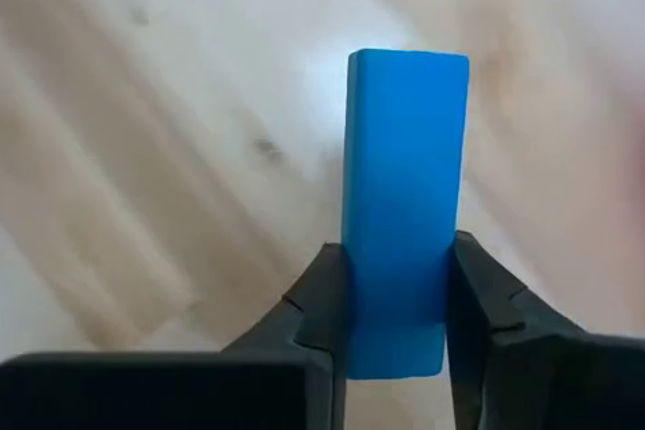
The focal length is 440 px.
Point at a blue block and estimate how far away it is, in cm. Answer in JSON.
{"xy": [405, 84], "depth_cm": 8.7}
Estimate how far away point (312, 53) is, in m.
0.175
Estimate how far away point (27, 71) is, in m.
0.173
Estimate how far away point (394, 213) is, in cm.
9.0
